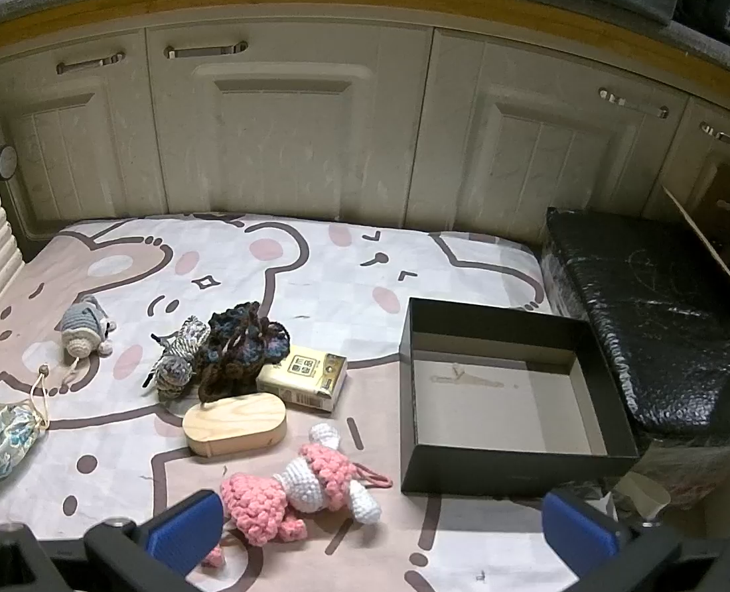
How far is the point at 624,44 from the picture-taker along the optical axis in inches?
18.74

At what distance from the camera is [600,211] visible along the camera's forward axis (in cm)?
64.1

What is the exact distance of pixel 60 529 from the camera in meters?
0.33

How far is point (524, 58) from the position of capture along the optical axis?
1.736 ft

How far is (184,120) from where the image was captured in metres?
0.60

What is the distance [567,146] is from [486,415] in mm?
382

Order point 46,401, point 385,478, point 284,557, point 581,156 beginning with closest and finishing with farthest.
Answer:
point 284,557, point 385,478, point 46,401, point 581,156

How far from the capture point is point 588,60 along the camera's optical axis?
1.699 ft

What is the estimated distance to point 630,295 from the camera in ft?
1.65

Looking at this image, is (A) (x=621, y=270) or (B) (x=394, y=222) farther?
(B) (x=394, y=222)

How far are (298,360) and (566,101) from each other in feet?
1.50

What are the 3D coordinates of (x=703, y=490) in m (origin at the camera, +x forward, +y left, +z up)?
(0.464, -0.413, -0.221)

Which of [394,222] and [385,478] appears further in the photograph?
[394,222]

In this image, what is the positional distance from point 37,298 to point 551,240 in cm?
68.3

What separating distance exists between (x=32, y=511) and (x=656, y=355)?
61.6cm

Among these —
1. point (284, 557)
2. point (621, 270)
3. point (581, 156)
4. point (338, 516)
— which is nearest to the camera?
point (284, 557)

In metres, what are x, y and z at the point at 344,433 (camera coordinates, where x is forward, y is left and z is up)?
(0.432, 0.019, -0.123)

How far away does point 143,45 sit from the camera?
0.53m

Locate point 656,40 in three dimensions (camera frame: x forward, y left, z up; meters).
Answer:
(0.456, -0.334, 0.321)

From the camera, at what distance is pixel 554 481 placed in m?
0.37

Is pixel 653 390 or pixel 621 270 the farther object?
pixel 621 270

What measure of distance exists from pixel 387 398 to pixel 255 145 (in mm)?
382

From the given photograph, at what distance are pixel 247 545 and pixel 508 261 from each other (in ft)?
1.63
